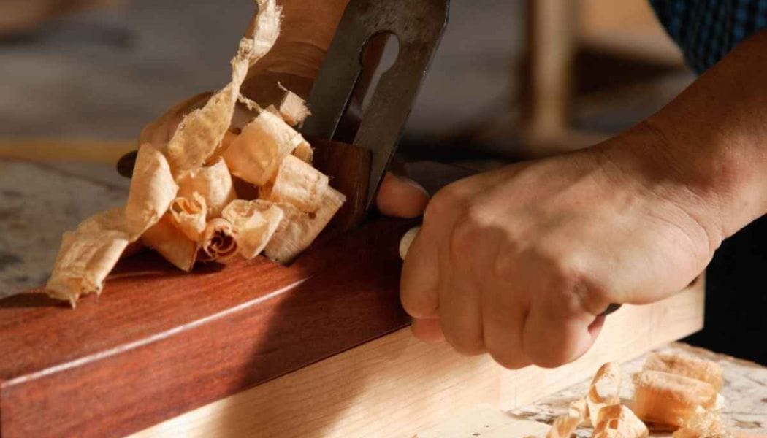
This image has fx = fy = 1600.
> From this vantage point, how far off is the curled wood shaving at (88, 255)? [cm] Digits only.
61.3
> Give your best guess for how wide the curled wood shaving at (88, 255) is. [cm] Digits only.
2.2
